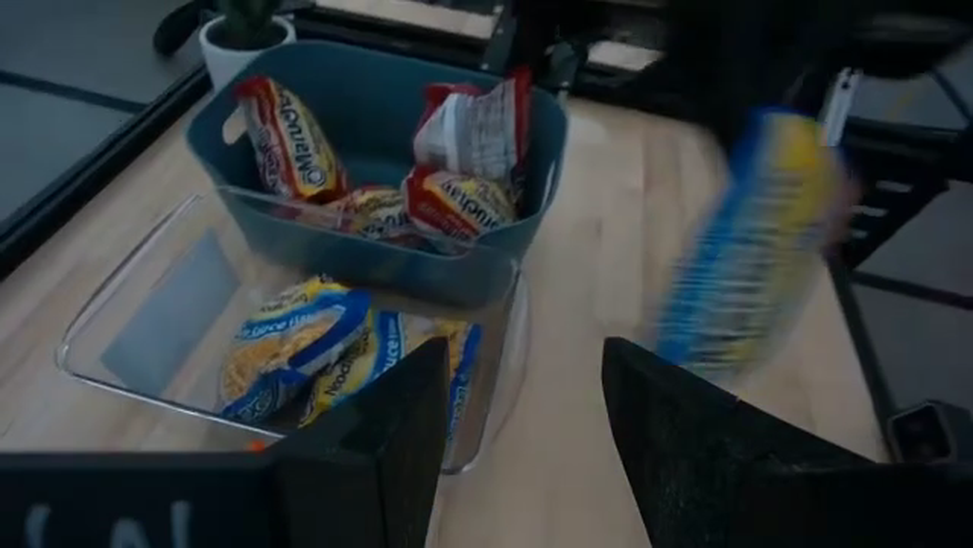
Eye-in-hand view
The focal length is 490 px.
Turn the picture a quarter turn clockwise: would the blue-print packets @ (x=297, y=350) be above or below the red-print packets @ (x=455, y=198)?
above
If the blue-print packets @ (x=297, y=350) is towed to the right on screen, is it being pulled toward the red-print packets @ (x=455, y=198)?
yes
